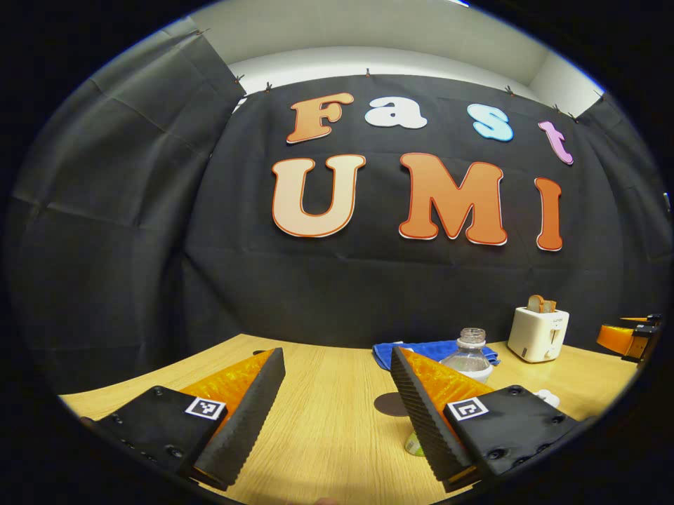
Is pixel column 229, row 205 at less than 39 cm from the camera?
No
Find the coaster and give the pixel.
column 390, row 403
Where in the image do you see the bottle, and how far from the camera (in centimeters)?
column 469, row 354, 17.2 cm
